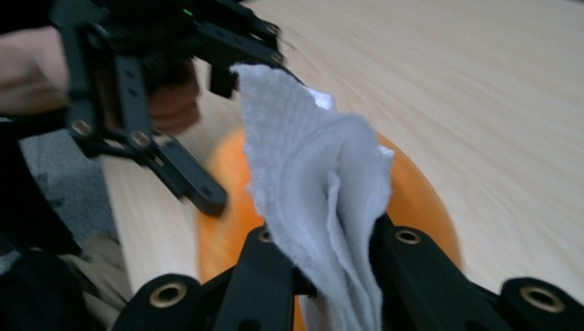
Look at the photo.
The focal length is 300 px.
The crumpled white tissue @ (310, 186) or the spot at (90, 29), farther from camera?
the spot at (90, 29)
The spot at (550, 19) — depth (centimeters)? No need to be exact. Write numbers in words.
thirty-seven centimetres
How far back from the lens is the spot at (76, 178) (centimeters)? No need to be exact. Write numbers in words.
one hundred twenty-four centimetres
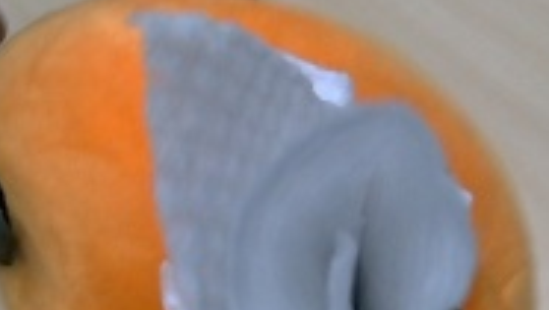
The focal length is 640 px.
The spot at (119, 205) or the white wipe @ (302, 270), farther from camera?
the spot at (119, 205)
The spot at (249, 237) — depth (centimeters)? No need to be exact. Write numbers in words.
eight centimetres
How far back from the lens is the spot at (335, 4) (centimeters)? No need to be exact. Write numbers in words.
thirty-three centimetres
